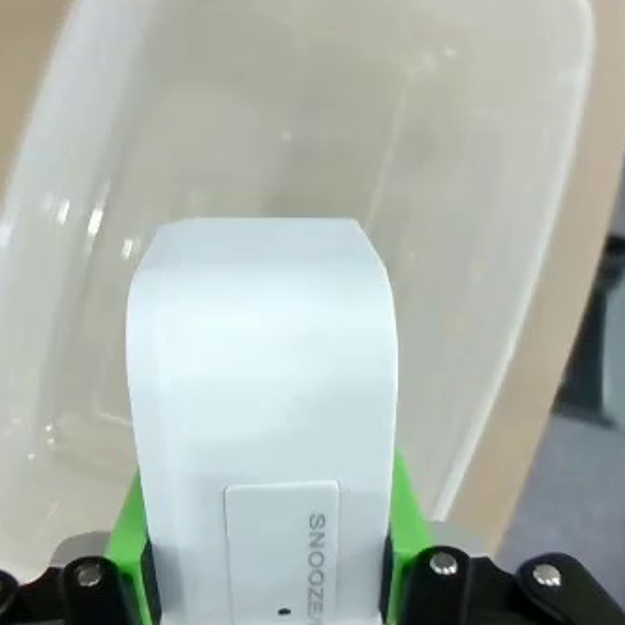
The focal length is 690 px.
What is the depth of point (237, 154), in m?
0.354
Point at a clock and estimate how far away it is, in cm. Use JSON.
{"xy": [258, 396], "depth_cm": 11.9}
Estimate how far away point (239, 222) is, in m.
0.148
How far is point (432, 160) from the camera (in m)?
0.365
